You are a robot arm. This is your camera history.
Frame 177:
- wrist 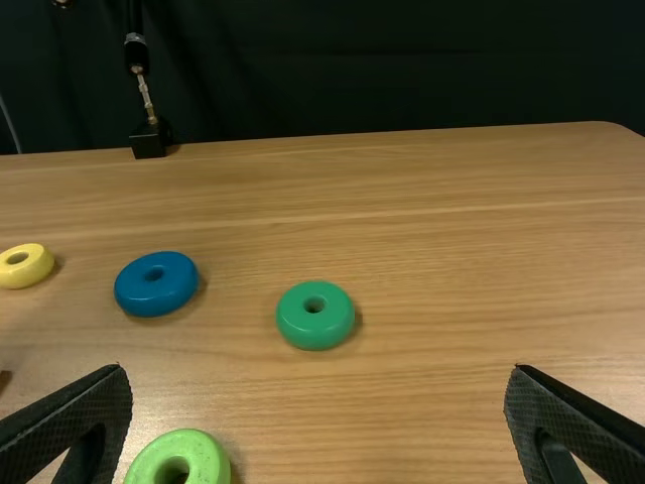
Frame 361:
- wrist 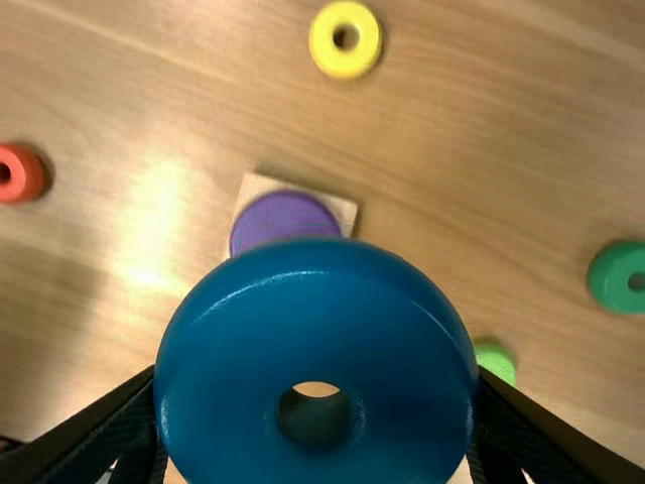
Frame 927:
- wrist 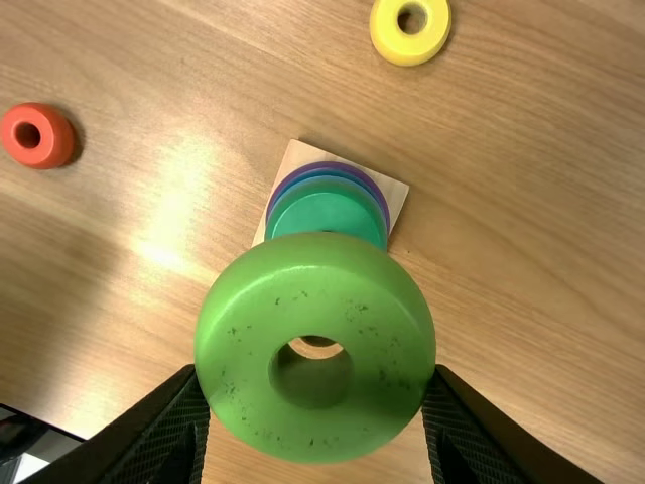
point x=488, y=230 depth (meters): 0.276
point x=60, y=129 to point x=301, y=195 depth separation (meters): 0.079
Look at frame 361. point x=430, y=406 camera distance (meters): 0.073
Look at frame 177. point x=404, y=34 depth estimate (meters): 0.618
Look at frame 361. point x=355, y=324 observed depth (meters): 0.069
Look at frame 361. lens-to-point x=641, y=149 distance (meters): 0.292
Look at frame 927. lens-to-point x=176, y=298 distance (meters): 0.297
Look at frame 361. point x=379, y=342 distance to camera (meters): 0.070
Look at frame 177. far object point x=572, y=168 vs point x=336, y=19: point x=336, y=19
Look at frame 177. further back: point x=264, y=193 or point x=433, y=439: point x=264, y=193
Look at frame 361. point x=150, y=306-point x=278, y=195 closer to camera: point x=278, y=195
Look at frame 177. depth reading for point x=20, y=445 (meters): 0.063
